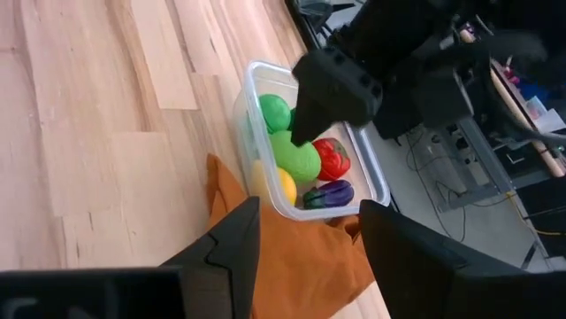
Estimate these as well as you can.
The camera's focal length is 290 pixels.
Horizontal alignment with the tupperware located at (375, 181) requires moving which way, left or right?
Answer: Right.
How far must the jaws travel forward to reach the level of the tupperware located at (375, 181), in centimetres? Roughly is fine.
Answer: About 22 cm.
